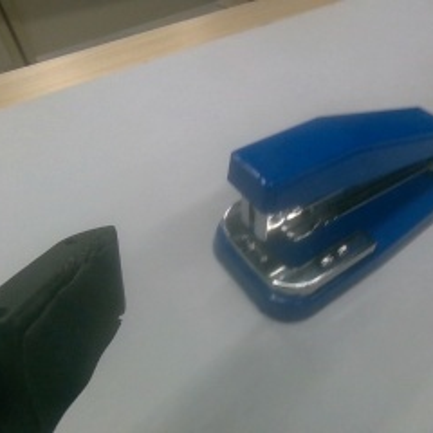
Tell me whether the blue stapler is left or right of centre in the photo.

right

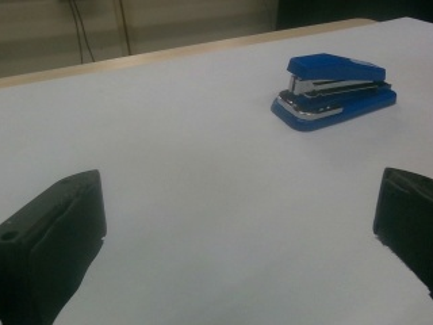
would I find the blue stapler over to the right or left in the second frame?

right

